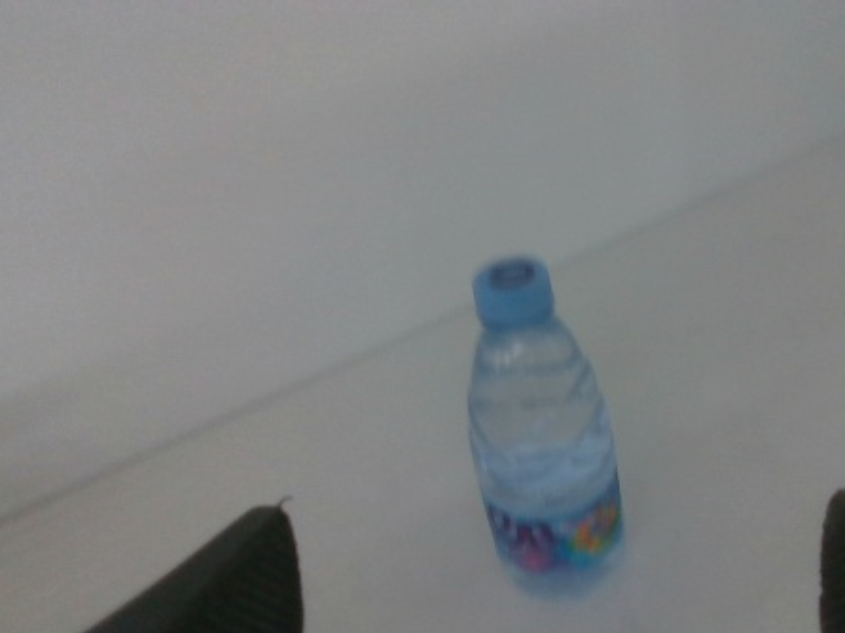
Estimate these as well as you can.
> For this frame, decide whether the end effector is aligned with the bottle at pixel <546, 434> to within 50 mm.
no
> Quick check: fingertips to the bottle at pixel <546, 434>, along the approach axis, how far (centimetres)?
21.7 cm
